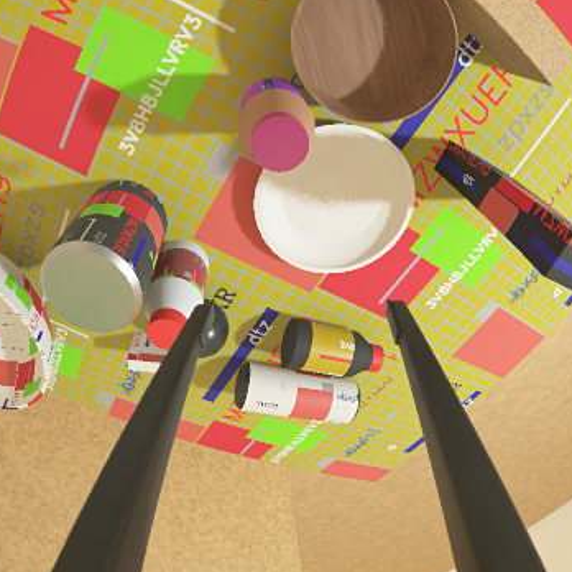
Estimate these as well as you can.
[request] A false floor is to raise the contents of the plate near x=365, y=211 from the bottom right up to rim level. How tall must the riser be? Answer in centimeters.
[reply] 1.5
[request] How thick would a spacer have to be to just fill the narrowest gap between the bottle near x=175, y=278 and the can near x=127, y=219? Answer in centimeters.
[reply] 0.4
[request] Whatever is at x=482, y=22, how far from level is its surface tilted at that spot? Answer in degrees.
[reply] 90
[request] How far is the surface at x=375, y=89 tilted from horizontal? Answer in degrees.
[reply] 0
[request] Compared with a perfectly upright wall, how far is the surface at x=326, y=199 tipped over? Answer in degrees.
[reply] 90
